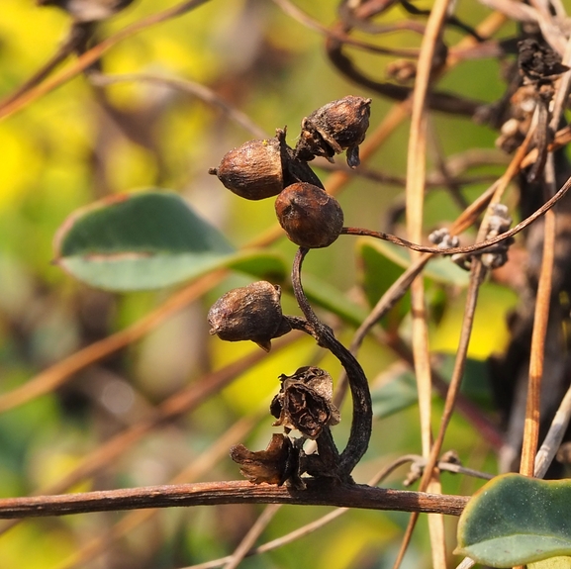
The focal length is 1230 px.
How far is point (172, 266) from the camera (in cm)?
17.7
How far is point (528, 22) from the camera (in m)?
0.161
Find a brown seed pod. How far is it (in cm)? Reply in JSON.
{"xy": [263, 168], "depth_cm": 11.1}
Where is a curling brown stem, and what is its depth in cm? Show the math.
Pixel: (350, 370)
Edges: (297, 251), (366, 449)
Apparent size = sqrt((366 - 297)^2 + (449 - 251)^2) = 210 px
Real size ≈ 2.0 cm
Depth = focal length * real size / apparent size = 1230 * 2.0 / 210 = 11.7 cm
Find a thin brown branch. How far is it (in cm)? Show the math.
Pixel: (537, 338)
Edges: (525, 475), (552, 154)
Apparent size = sqrt((552 - 525)^2 + (475 - 154)^2) = 322 px
Real size ≈ 3.6 cm
Depth = focal length * real size / apparent size = 1230 * 3.6 / 322 = 13.8 cm
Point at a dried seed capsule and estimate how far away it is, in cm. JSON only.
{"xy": [249, 315], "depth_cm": 10.9}
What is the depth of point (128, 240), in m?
0.176
